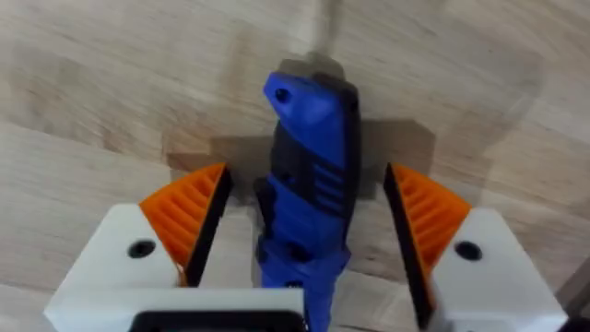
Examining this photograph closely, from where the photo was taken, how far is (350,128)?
0.561 feet

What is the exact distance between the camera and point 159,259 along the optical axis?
13.9cm

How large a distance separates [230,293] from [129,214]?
0.274ft

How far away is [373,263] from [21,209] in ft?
0.76

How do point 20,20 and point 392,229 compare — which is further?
point 392,229

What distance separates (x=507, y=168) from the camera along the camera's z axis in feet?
0.67

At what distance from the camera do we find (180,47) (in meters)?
0.17

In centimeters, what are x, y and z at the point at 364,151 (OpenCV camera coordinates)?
(3.9, -0.6, 19.8)

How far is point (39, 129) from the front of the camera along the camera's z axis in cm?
18.7

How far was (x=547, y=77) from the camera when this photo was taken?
0.18 m

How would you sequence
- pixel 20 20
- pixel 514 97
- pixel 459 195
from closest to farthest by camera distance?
pixel 20 20 → pixel 514 97 → pixel 459 195

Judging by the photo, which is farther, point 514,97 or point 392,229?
point 392,229

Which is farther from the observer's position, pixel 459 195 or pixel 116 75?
pixel 459 195

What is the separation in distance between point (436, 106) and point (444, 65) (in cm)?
2.3

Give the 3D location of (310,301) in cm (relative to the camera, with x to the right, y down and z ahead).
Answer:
(0.7, 8.5, 20.4)

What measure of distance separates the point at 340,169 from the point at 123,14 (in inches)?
5.09

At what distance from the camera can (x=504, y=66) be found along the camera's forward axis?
179 millimetres

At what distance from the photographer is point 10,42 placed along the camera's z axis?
16.7cm

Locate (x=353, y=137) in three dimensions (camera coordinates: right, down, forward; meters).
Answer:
(0.028, -0.012, 0.176)

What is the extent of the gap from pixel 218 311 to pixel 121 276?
0.05 metres

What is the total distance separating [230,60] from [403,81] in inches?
3.63

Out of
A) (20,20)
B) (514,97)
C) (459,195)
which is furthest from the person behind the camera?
(459,195)

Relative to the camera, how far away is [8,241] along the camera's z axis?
22.1cm
